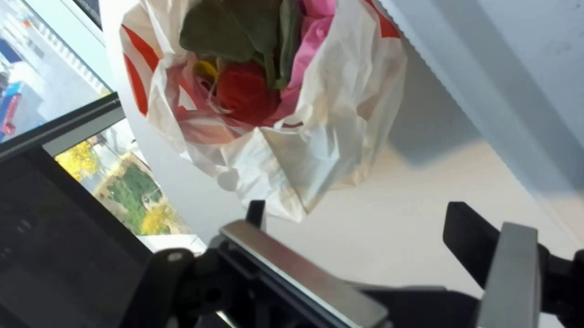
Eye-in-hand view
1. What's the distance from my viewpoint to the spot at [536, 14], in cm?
19.8
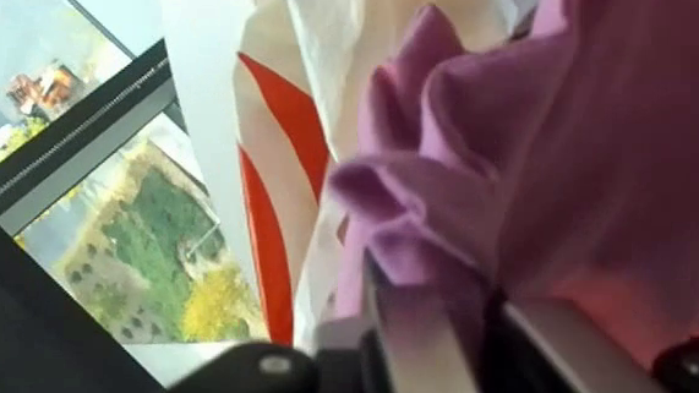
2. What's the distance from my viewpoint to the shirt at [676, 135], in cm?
17.3
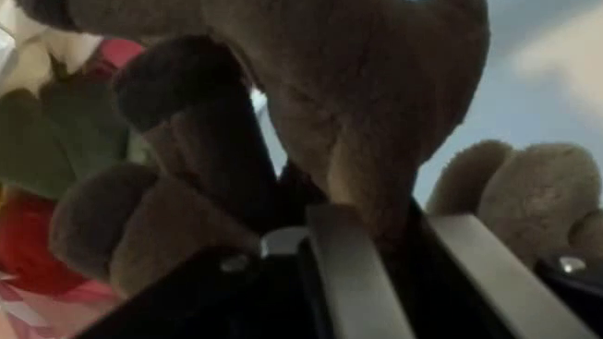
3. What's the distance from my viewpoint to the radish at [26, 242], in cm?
41.5
